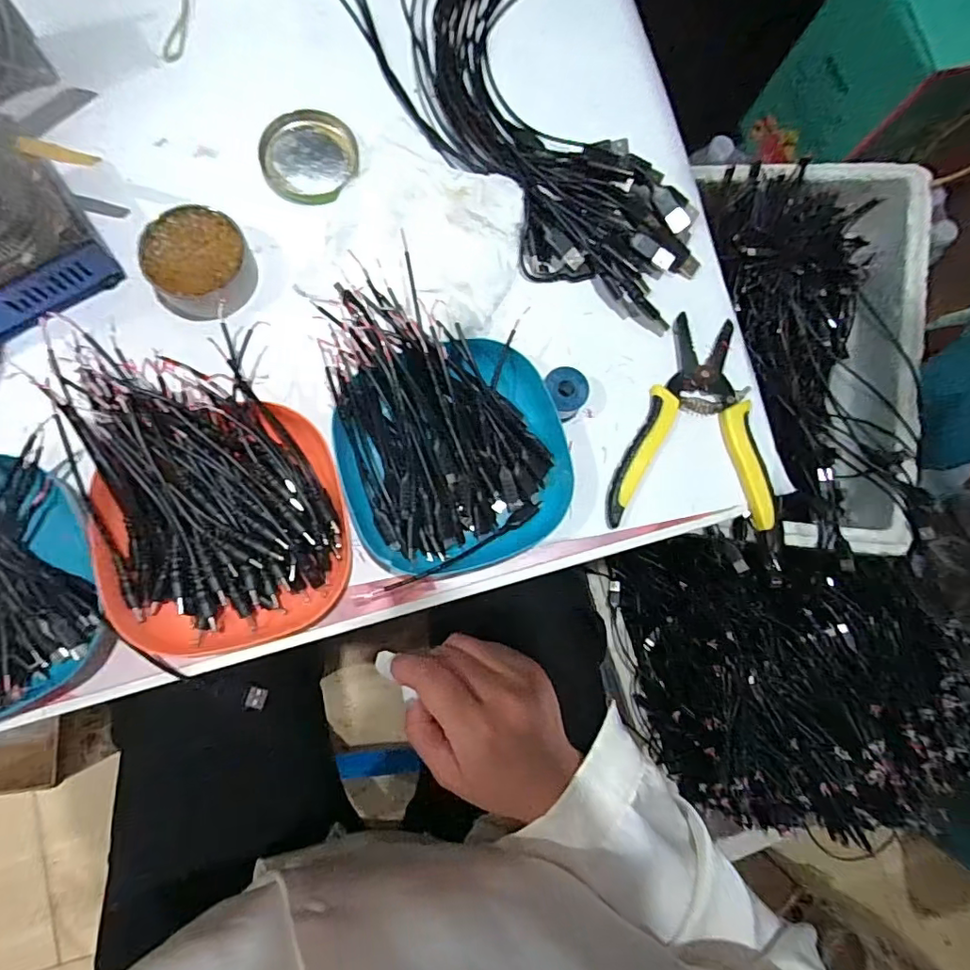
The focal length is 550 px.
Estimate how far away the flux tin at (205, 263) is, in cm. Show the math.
Endpoints: (138, 263), (256, 263)
Actual span ~ 7.7 cm
Span in the image = 256 - 138 = 118 px
Distance from the camera = focal length * actual span / span in the image = 550 * 7.7 / 118 = 35.9 cm
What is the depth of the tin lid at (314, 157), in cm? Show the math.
Endpoints: (258, 157), (359, 157)
Actual span ~ 7.1 cm
Span in the image = 359 - 258 = 101 px
Distance from the camera = focal length * actual span / span in the image = 550 * 7.1 / 101 = 38.7 cm
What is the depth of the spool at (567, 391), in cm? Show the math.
Endpoints: (554, 369), (575, 415)
Actual span ~ 3.5 cm
Span in the image = sqrt((575 - 554)**2 + (415 - 369)**2) = 51 px
Distance from the camera = focal length * actual span / span in the image = 550 * 3.5 / 51 = 37.7 cm
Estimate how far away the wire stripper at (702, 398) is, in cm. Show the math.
Endpoints: (729, 321), (611, 527)
Actual span ~ 16.5 cm
Span in the image = sqrt((729 - 611)**2 + (527 - 321)**2) = 237 px
Distance from the camera = focal length * actual span / span in the image = 550 * 16.5 / 237 = 38.3 cm
